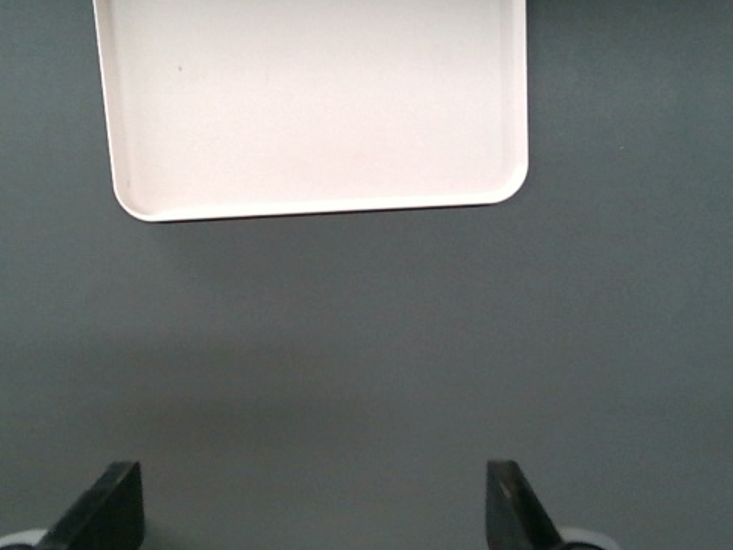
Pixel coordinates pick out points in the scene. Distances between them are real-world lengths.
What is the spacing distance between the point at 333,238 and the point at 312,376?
135 mm

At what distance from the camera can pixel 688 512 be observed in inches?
23.14

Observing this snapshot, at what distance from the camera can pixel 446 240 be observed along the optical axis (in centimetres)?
54.2

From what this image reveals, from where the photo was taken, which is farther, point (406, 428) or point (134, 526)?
point (406, 428)

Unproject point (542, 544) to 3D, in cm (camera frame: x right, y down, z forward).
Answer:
(3.1, 4.8, 10.4)

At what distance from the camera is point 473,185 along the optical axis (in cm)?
53.3

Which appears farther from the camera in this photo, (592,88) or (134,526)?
(592,88)

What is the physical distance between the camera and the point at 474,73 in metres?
0.517

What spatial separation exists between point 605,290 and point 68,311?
509 mm

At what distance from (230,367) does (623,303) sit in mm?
376

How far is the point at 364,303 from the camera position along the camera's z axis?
0.552 m

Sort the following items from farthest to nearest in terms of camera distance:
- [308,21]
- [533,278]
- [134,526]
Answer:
[533,278] > [308,21] > [134,526]

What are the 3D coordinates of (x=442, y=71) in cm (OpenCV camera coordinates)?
(6.7, -17.9, 51.6)

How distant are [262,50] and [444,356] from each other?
0.326m

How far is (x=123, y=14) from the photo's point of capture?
0.505 metres

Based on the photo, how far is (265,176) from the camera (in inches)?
20.86

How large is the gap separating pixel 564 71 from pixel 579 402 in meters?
0.307

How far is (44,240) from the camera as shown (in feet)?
1.768

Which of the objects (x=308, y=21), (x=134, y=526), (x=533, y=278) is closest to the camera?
(x=134, y=526)

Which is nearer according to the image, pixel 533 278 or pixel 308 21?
pixel 308 21

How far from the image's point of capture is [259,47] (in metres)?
0.511

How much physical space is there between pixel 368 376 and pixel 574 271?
21.6 cm

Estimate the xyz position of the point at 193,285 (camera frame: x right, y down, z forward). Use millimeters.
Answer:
(-164, 10, 548)
